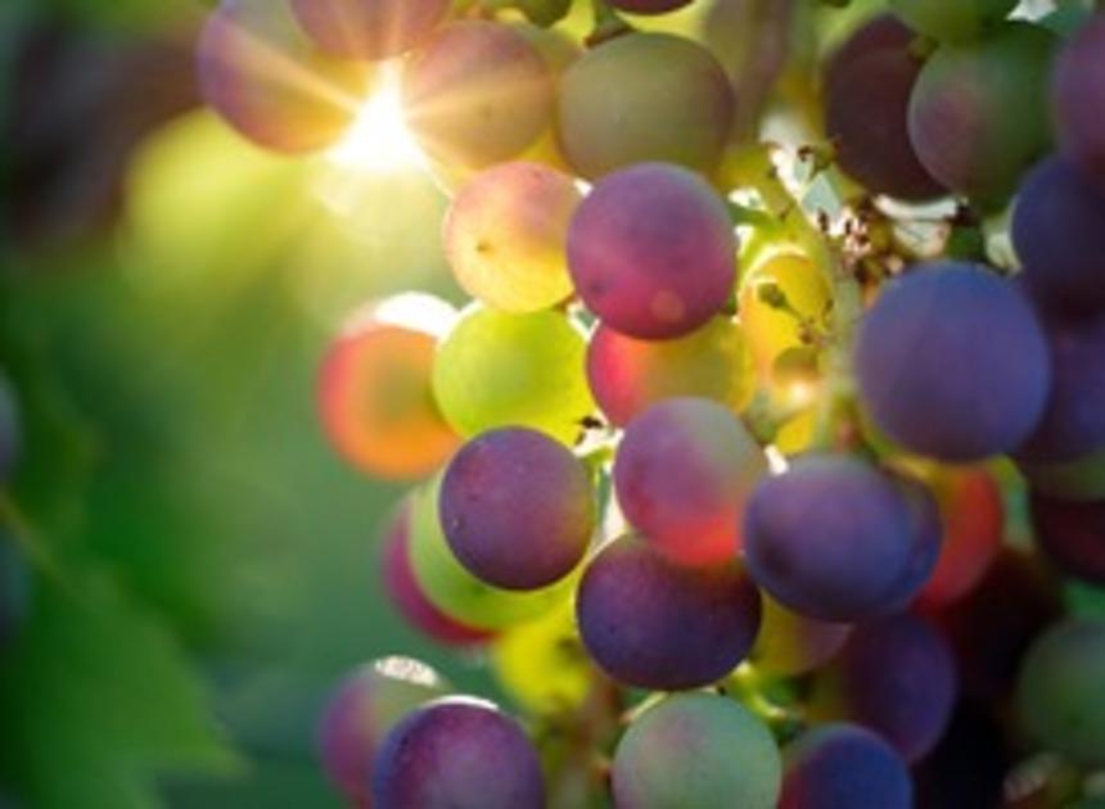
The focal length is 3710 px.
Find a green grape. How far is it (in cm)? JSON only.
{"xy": [461, 582], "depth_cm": 32.4}
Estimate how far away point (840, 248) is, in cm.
29.8
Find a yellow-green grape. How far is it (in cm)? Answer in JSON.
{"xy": [513, 374], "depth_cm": 30.8}
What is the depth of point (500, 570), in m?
0.296
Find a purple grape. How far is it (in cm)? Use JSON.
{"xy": [954, 362], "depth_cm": 27.4}
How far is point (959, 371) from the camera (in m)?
0.274
